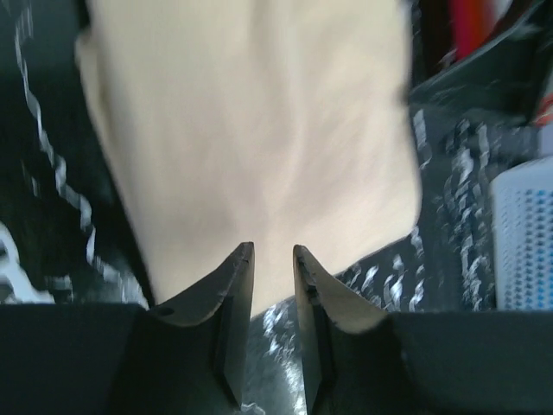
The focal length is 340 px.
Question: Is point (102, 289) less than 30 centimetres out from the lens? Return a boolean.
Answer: true

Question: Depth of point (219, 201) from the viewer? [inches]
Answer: It's about 7.6 inches away.

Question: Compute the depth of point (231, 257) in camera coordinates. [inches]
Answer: Estimated at 4.9 inches.

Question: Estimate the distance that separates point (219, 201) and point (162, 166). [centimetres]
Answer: About 3.6 centimetres.

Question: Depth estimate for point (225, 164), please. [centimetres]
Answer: About 19.2 centimetres from the camera.

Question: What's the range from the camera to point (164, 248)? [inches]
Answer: Estimated at 7.2 inches.

